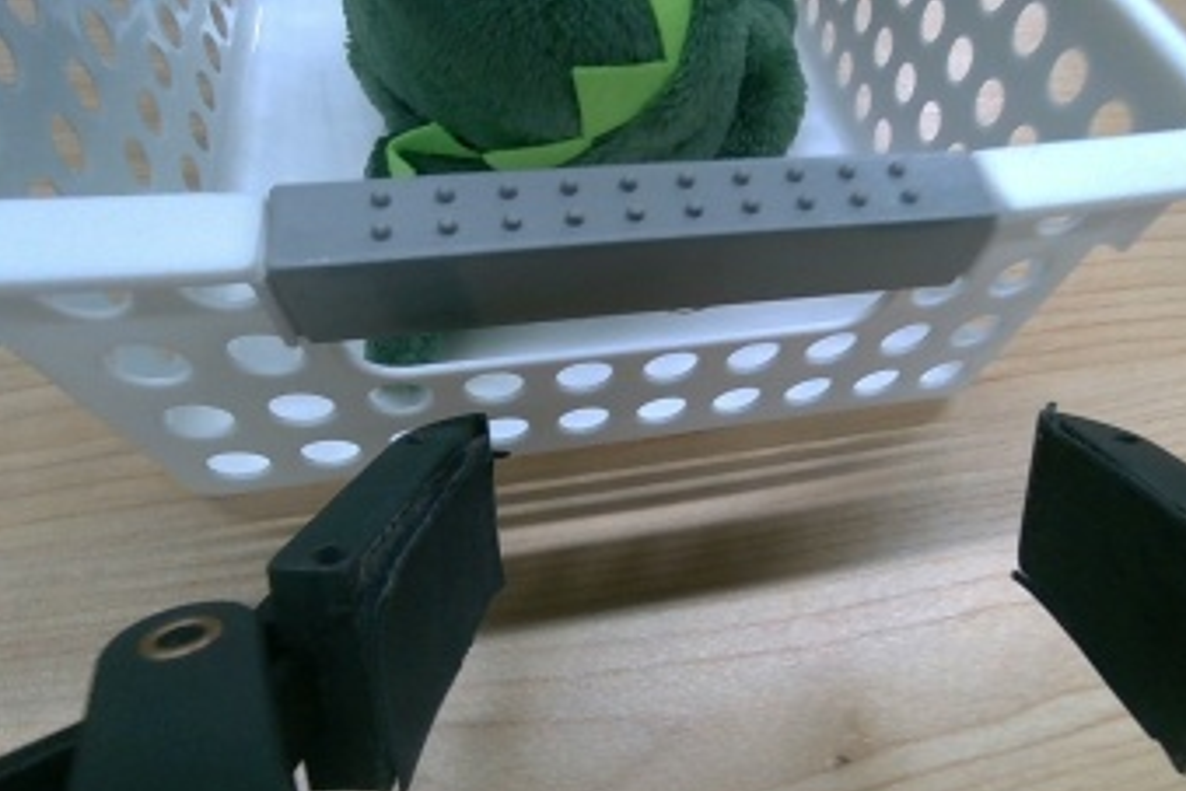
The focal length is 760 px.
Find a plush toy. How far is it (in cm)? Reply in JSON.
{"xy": [516, 82], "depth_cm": 12.1}
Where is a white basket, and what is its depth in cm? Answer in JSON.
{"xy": [173, 96], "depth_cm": 15.1}
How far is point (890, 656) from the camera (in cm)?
13.7
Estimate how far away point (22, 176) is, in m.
0.106
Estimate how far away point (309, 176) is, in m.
0.179
